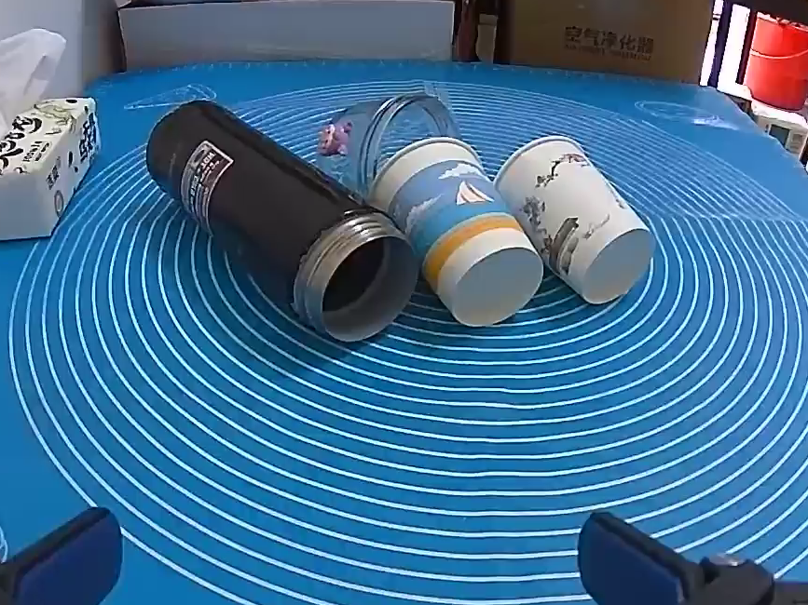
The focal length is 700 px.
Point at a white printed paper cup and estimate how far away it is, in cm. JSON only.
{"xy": [571, 211], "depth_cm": 33.3}
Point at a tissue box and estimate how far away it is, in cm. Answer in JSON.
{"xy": [6, 190], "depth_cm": 38.0}
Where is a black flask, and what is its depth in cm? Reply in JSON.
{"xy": [322, 253], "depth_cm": 29.1}
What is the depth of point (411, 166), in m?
0.342
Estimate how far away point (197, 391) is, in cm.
30.3
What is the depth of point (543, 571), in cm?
23.3
